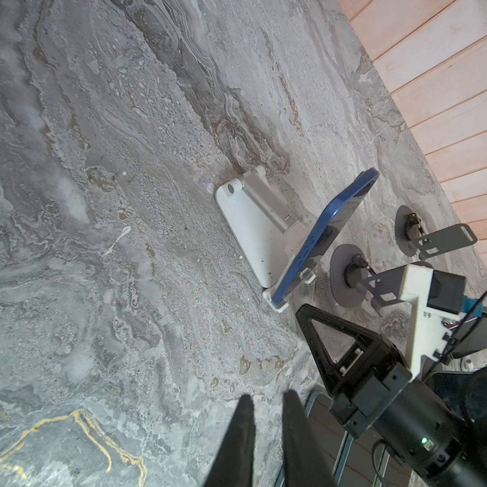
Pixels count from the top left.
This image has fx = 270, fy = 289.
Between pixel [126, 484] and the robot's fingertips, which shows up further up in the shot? the robot's fingertips
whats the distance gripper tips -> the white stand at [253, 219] 21.0 centimetres
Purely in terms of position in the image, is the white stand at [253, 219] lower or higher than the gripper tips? higher
